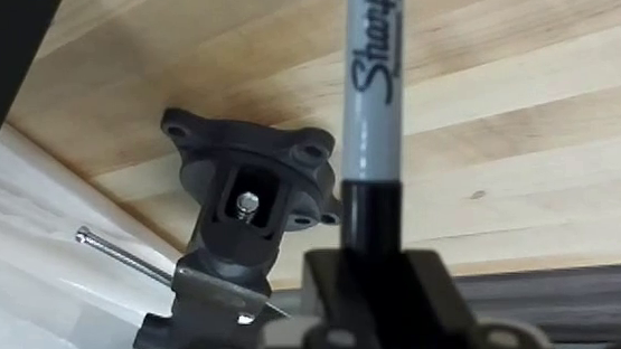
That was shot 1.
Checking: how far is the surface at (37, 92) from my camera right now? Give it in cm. 58.7 cm
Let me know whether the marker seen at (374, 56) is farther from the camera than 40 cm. No
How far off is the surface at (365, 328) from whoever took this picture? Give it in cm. 13.3 cm
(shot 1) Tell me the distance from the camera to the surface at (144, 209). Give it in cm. 72.8 cm
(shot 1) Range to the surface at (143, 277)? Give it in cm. 78.1 cm
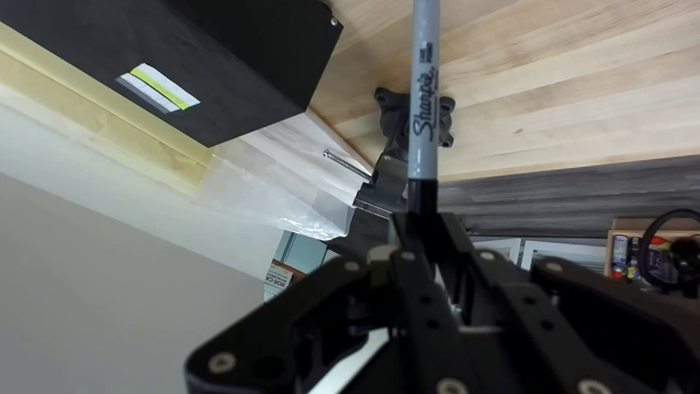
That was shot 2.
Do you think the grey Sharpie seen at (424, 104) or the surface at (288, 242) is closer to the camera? The grey Sharpie seen at (424, 104)
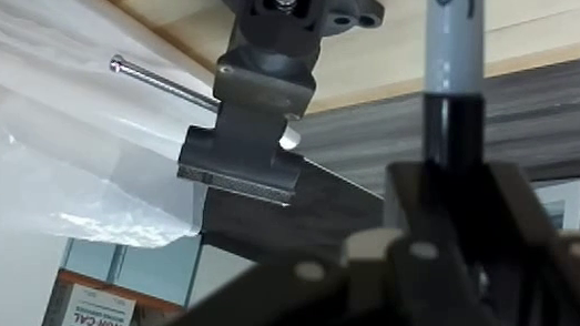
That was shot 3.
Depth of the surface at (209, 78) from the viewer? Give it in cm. 75.3 cm
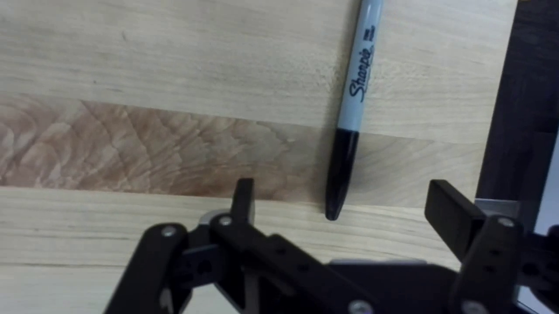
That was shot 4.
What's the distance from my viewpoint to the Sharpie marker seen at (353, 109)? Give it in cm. 16.7 cm
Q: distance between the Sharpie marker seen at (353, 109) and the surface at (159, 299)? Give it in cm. 12.6 cm
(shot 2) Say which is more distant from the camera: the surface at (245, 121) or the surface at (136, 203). The surface at (136, 203)
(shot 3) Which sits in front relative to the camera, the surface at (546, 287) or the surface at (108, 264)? The surface at (546, 287)
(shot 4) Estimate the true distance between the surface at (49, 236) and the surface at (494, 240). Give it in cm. 18.6 cm
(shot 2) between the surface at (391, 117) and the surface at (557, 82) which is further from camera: The surface at (391, 117)
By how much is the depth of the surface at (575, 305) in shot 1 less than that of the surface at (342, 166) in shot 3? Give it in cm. 78.4 cm
